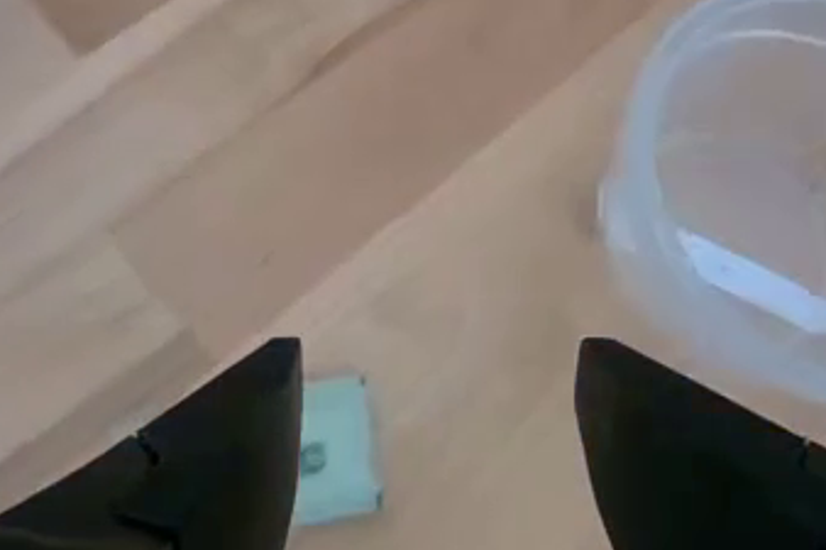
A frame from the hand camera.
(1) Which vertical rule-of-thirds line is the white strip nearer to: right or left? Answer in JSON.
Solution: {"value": "right"}
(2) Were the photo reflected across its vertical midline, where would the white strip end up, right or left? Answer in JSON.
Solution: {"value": "left"}
